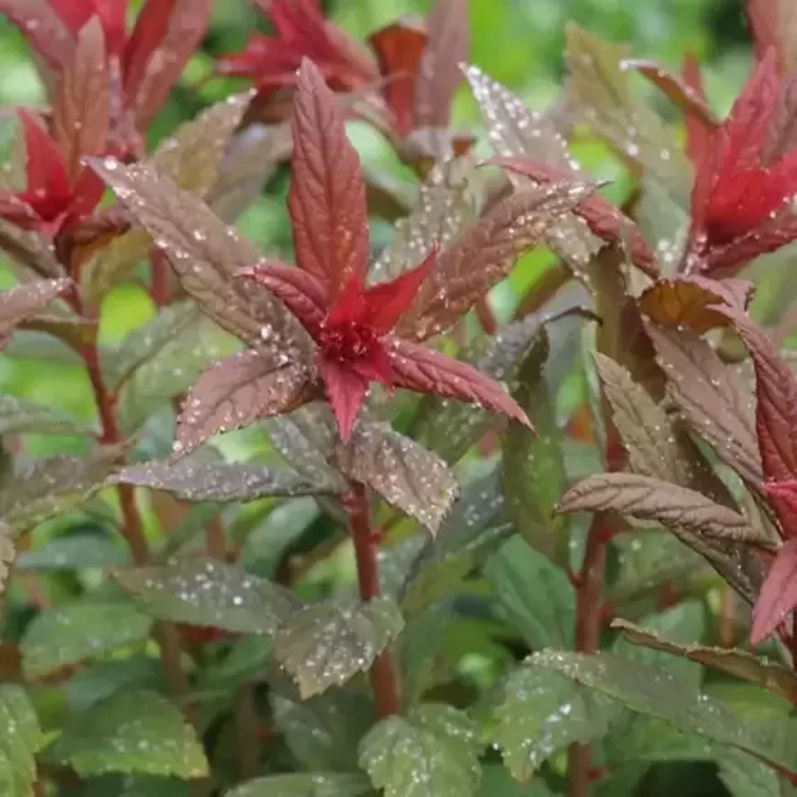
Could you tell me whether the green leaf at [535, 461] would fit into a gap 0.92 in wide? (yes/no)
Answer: Yes
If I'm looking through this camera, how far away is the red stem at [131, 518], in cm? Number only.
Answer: 36.8
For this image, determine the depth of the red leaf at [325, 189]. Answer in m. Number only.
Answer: 0.294
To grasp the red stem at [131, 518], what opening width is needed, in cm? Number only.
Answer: 0.4
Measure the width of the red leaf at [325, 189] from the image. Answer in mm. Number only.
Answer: 13
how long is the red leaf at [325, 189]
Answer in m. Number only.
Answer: 0.040
